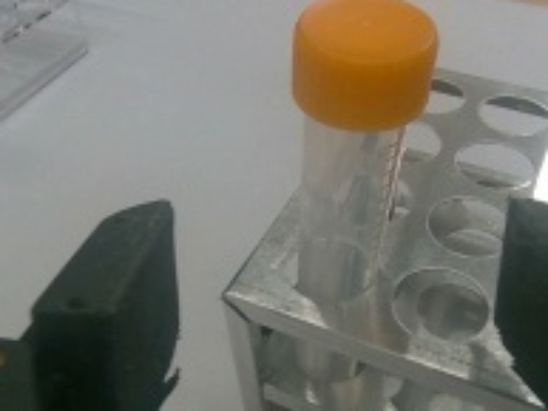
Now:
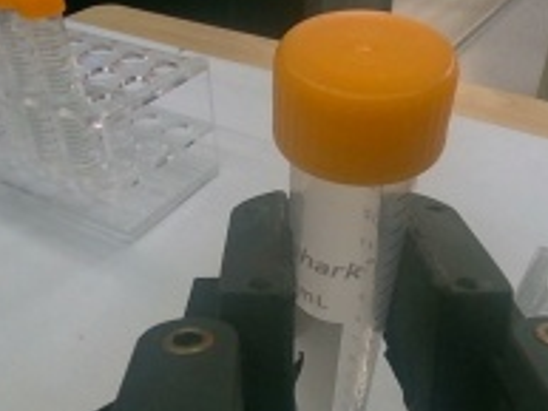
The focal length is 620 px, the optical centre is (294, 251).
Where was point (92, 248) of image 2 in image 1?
out of view
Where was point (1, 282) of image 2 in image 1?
out of view
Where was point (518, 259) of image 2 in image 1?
hidden
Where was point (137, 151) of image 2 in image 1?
out of view
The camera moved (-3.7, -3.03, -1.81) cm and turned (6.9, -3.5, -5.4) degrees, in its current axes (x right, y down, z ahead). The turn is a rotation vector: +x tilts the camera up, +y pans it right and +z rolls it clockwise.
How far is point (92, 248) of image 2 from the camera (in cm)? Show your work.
In image 1: out of view, so can't triangulate
Depth ≈ 32.2 cm
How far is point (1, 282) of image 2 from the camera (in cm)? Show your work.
In image 1: out of view, so can't triangulate
Depth ≈ 30.2 cm
